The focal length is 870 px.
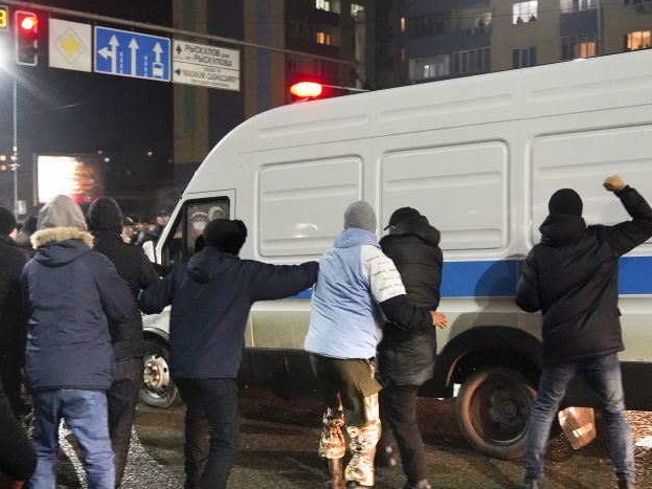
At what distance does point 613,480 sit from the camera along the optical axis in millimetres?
5950

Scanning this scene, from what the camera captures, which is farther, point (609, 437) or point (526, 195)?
point (526, 195)

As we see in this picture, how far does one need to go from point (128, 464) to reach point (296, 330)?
74.4 inches

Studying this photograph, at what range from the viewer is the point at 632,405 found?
5.99m

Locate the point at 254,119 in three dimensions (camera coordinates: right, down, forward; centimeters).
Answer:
(-65, -113, 799)

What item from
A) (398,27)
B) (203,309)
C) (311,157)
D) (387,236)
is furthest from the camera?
(398,27)

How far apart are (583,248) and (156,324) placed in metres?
4.55

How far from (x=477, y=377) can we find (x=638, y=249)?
5.11 ft

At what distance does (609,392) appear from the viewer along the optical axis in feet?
17.4

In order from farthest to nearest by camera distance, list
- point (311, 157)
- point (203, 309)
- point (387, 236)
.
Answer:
point (311, 157) → point (387, 236) → point (203, 309)

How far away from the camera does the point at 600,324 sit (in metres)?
5.30

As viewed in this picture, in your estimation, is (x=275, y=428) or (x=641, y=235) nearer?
(x=641, y=235)

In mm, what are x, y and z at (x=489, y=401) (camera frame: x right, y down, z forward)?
(1268, 1221, 6714)

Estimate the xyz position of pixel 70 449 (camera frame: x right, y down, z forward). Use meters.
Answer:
(-2.15, 1.73, 7.22)

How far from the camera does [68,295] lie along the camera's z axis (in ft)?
15.3

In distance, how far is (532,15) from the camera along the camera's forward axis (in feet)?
159

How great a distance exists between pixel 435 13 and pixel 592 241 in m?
50.3

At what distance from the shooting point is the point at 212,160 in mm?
8290

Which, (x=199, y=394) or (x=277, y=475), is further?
(x=277, y=475)

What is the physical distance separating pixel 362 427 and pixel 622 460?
5.34ft

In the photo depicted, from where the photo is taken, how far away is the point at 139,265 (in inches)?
218

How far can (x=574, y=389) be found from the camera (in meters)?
6.12

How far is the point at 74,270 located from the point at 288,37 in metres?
66.7
